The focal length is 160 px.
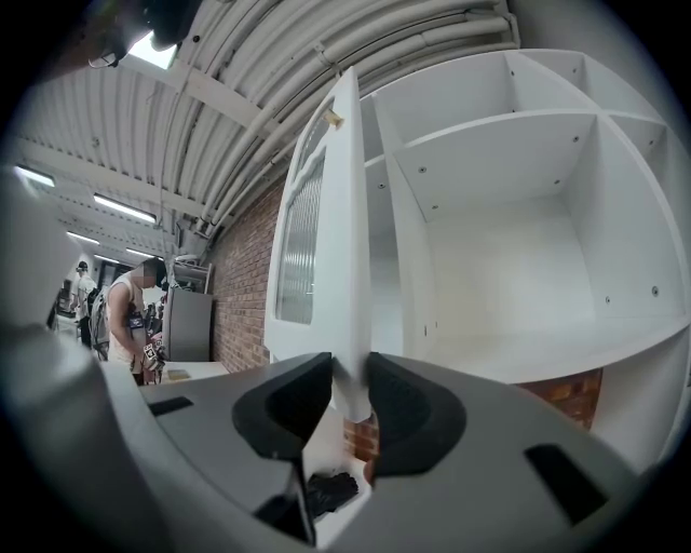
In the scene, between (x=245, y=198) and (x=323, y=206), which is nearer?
(x=323, y=206)

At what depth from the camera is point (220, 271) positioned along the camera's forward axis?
184.4 centimetres

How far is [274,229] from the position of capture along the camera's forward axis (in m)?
1.096

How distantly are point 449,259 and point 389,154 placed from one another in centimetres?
28.0

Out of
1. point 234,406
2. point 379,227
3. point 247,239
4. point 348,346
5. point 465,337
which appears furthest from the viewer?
point 247,239

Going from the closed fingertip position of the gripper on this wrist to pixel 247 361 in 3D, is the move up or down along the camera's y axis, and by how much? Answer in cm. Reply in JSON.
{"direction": "down", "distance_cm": 57.4}

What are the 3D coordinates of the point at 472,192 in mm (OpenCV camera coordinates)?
(269, -182, 287)

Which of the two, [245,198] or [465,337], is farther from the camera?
[245,198]

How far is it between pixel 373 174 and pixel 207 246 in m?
3.645

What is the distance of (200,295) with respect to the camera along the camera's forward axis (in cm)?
158.8

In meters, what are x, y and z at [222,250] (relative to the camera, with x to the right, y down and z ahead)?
(-1.841, -0.369, 2.011)

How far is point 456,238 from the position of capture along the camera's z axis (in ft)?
1.191

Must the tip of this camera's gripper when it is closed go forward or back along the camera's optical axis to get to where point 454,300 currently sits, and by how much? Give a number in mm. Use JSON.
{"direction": "forward", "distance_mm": 238}

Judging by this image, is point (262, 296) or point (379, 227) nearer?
point (379, 227)

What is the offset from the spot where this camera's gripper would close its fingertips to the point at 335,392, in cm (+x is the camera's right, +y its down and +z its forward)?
(-0.4, 3.6, 0.2)

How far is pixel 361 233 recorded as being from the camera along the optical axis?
0.122 m

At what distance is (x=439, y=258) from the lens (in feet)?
1.248

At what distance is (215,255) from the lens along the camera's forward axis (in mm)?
2294

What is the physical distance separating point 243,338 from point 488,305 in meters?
1.441

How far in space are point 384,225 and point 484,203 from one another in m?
0.262

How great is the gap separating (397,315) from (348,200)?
35.3 cm

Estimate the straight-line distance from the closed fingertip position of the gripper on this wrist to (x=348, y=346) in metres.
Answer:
0.007

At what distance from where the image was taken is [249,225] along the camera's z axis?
4.821ft

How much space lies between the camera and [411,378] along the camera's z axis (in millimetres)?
70

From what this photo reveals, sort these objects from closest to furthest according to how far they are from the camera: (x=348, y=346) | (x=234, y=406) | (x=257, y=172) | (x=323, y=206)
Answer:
1. (x=234, y=406)
2. (x=348, y=346)
3. (x=323, y=206)
4. (x=257, y=172)

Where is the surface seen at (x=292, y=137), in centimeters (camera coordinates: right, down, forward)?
(-45.8, -109.4, 103.0)
